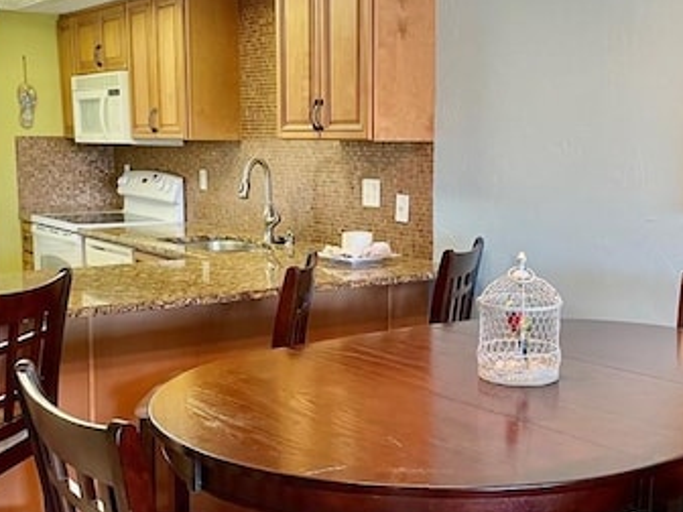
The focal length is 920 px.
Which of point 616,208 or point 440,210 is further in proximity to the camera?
point 440,210

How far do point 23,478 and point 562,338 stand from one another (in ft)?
5.49

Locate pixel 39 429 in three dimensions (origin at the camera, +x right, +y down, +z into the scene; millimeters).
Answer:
(-461, 267, 1408)

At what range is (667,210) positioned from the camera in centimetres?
273

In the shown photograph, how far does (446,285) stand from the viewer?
2.93m

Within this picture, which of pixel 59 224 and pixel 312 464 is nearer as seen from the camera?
pixel 312 464

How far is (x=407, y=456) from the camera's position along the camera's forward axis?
4.79 feet

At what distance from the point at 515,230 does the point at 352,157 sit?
1091 mm

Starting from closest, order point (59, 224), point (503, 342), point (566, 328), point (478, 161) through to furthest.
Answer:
point (503, 342) → point (566, 328) → point (478, 161) → point (59, 224)

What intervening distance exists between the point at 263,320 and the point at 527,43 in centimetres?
132

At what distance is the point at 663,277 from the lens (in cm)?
277

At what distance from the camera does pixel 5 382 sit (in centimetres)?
235

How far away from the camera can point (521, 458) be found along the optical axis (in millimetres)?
1448

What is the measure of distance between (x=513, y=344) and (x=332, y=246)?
225 cm

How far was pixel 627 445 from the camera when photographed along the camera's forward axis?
150 cm

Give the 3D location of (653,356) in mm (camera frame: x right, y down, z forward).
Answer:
(728, 235, 2115)

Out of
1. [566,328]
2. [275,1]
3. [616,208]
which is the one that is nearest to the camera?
[566,328]

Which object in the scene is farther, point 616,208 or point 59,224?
point 59,224

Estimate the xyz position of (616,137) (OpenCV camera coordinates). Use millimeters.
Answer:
(867, -373, 2877)

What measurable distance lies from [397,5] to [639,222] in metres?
1.26

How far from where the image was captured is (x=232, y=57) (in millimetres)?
4729

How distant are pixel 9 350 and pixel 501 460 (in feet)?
4.35

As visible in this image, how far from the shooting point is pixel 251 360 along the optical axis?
209 centimetres
